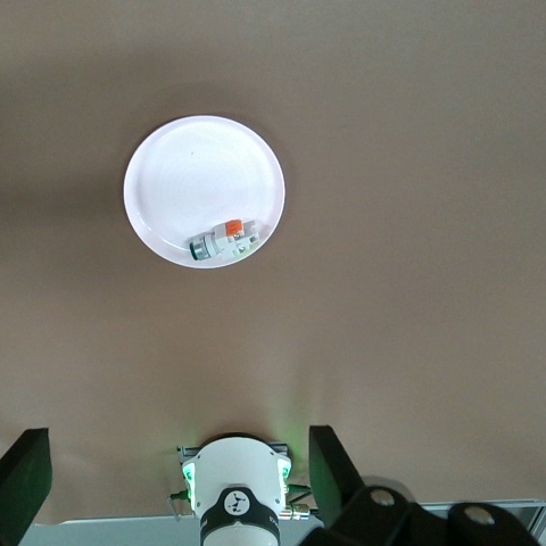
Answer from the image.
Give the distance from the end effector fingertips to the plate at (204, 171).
15.2 inches
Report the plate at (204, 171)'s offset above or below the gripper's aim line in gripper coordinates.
up 5.4 inches
